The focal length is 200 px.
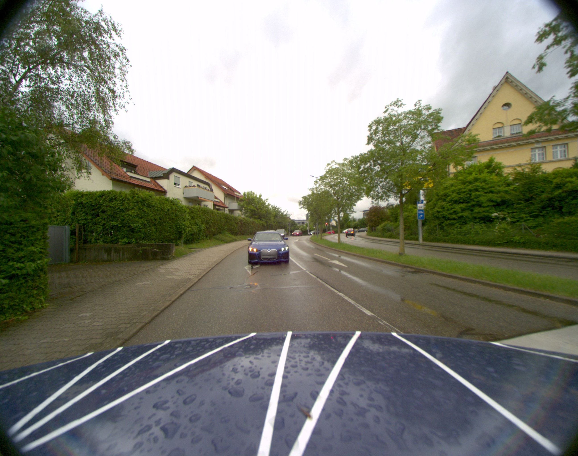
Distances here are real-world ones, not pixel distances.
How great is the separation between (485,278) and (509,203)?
15.4m

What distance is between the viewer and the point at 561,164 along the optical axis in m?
21.3

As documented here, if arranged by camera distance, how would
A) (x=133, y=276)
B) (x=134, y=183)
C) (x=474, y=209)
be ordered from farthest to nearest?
(x=134, y=183) > (x=474, y=209) > (x=133, y=276)

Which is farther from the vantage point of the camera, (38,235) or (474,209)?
(474,209)

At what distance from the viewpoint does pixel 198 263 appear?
31.8ft

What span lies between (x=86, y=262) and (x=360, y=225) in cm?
7519

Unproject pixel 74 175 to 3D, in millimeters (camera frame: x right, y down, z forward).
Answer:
(-5334, -1349, 5025)

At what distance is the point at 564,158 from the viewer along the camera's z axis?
70.5ft

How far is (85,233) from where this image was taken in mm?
11110

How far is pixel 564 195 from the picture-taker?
12.3 meters

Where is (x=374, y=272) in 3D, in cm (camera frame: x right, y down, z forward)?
(337, 168, 808)

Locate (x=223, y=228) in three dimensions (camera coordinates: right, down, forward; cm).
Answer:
(-799, -18, 2428)

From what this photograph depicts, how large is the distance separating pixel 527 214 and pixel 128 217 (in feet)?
80.0

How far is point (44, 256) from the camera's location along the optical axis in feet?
13.2

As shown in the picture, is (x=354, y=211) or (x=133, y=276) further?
(x=354, y=211)

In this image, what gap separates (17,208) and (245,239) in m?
25.4

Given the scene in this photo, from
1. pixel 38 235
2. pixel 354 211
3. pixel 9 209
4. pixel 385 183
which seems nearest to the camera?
pixel 9 209

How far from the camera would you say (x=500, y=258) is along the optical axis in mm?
12061

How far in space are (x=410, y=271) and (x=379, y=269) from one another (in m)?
1.30

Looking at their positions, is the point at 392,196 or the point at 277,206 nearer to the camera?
the point at 392,196

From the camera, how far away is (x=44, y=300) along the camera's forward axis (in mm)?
4042

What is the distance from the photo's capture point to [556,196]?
12.5 m

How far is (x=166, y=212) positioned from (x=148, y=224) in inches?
62.7
